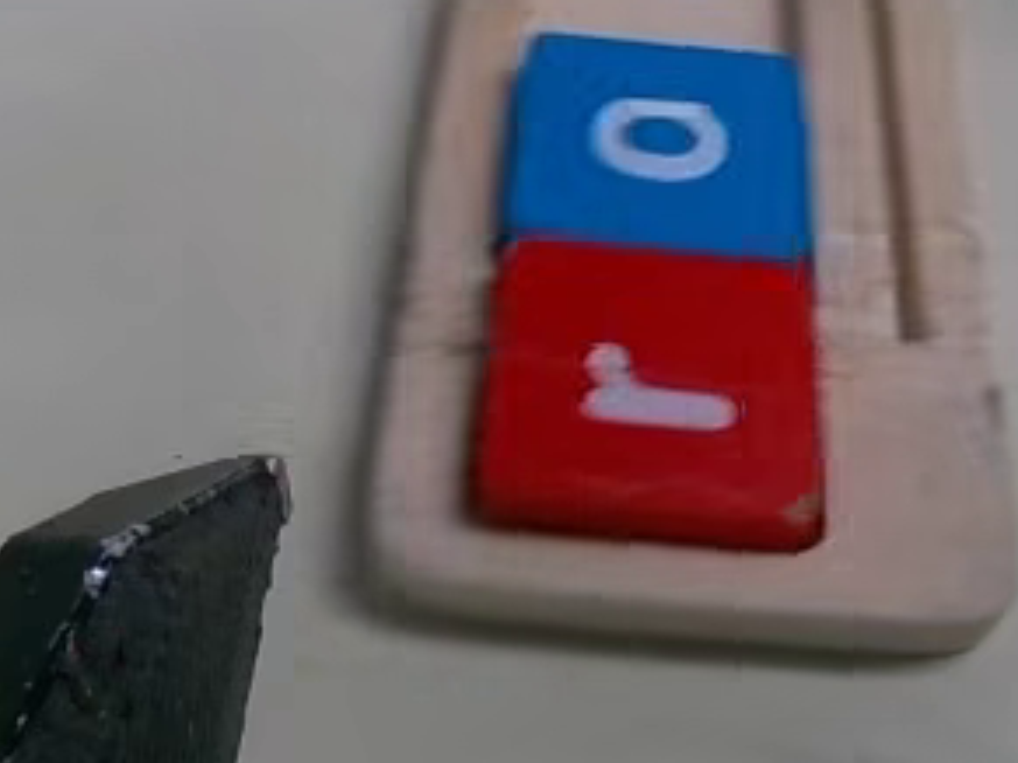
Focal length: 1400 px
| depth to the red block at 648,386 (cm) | 13.6 |
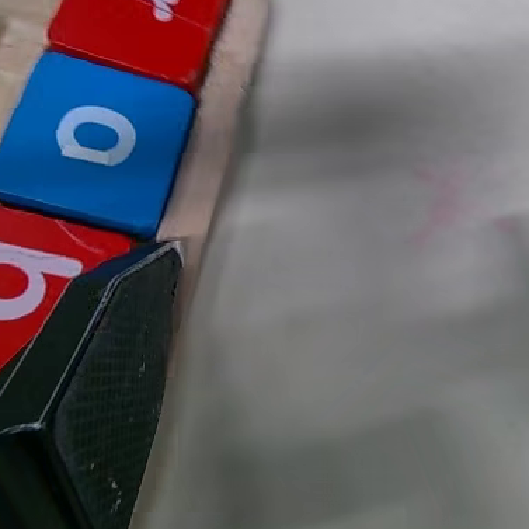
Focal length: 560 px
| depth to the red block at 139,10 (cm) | 11.6 |
